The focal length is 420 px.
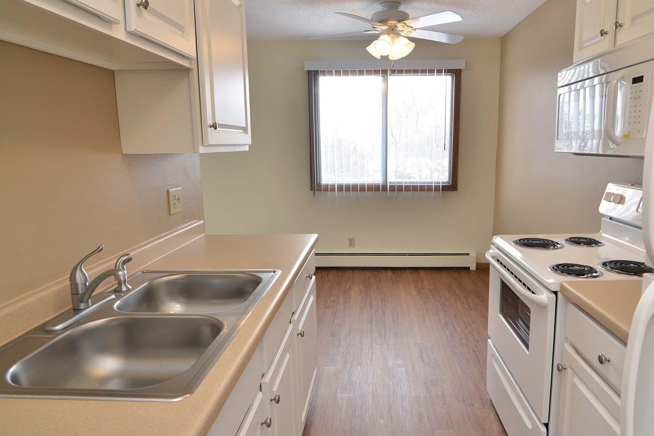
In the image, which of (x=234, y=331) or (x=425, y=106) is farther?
(x=425, y=106)

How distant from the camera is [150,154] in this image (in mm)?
1827

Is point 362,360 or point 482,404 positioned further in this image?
point 362,360

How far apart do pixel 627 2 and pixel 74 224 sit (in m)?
2.14

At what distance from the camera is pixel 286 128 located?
4563 mm

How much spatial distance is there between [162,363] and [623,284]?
152 cm

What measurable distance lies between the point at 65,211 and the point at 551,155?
3.05 metres

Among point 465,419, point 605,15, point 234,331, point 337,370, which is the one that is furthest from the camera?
point 337,370

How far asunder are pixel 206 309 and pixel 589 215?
2.28 metres

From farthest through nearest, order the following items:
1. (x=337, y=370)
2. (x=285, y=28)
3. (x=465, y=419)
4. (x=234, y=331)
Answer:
(x=285, y=28)
(x=337, y=370)
(x=465, y=419)
(x=234, y=331)

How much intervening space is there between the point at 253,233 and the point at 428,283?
77.6 inches

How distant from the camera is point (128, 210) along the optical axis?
1.74 metres

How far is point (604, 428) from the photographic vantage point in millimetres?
1185

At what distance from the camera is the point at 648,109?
1.32 meters

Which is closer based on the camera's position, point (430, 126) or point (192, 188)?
point (192, 188)

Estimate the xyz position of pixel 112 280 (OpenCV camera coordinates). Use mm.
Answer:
(-746, 217, 1582)

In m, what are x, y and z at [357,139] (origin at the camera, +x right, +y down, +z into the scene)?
(0.33, -0.82, 4.40)

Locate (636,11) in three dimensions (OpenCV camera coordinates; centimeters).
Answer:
(115, -77, 145)

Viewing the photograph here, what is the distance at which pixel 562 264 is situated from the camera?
162 cm

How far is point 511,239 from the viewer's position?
2140 millimetres

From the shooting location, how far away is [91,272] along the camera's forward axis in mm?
1507

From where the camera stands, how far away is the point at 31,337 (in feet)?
3.90

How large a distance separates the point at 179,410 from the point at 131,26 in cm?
96
